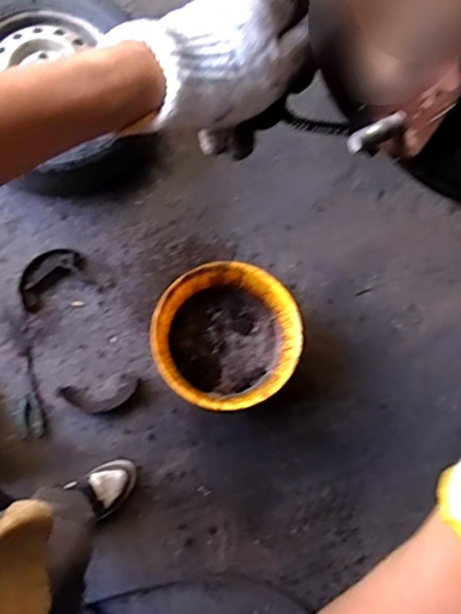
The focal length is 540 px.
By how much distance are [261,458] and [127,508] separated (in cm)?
34.8

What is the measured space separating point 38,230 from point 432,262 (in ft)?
3.657

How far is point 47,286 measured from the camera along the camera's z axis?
140.2 cm

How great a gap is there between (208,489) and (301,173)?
2.890 ft

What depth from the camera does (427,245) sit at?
1.587 m

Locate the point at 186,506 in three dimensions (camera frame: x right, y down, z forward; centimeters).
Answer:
(-10.7, 48.9, 132.8)

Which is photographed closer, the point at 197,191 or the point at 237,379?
the point at 237,379

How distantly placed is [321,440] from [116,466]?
51.5 cm

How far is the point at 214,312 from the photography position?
1.407 metres

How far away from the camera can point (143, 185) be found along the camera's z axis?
150.7 cm

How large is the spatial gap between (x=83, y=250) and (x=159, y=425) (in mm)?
500

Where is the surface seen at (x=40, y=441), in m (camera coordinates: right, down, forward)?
(-0.457, 0.325, 1.312)

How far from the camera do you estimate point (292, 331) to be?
1344 mm

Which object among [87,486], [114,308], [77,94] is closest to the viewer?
[77,94]

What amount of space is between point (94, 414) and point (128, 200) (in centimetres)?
57.6

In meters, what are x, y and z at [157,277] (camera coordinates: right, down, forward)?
(-0.193, -0.078, 1.440)

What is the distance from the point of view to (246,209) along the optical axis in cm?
150.8

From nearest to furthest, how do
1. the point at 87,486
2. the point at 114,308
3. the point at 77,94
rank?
1. the point at 77,94
2. the point at 87,486
3. the point at 114,308

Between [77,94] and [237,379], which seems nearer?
[77,94]

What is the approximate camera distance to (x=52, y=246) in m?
1.451

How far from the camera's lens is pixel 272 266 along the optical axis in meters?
1.482

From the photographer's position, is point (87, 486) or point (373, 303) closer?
point (87, 486)

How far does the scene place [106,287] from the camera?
1431mm
